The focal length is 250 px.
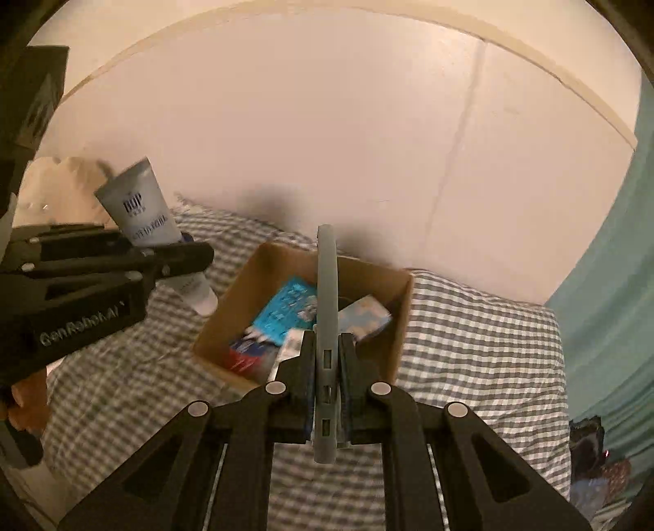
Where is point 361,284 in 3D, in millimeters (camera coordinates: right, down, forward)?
(50, 10, 340)

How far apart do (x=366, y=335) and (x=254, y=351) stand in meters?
0.144

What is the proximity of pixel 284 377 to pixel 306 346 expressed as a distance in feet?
0.066

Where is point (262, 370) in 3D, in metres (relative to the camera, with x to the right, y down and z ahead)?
(-0.078, 0.117, 0.295)

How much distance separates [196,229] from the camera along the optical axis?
1.574ft

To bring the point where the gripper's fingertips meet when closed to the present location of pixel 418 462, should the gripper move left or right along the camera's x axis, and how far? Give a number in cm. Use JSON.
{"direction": "right", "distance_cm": 2.0}

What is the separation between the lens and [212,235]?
466mm

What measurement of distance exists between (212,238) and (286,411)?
0.459 m

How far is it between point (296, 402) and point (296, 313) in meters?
0.255

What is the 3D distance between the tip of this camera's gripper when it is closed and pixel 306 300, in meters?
0.206

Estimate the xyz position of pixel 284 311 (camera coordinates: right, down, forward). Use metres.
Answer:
(-0.053, 0.045, 0.328)

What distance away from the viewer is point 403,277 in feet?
1.024

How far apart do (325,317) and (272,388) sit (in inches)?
1.64

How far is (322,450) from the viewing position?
91 millimetres

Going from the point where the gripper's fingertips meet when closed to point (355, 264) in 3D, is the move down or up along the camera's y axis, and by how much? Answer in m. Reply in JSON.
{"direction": "up", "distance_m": 0.052}

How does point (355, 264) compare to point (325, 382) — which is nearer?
point (325, 382)

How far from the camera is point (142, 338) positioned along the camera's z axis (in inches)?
13.23

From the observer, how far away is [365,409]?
0.070 meters

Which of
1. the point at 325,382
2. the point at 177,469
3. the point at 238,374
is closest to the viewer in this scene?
the point at 177,469

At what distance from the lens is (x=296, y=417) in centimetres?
6.7

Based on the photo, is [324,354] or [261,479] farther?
[324,354]

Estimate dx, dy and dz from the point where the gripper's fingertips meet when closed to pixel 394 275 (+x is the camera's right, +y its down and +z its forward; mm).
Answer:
(87, -39, 185)

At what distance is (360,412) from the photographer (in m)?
0.068

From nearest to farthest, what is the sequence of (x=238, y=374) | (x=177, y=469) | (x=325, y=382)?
(x=177, y=469), (x=325, y=382), (x=238, y=374)

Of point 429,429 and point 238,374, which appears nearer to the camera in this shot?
point 429,429

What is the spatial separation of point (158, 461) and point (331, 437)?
6.9 cm

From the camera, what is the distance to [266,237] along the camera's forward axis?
18.66 inches
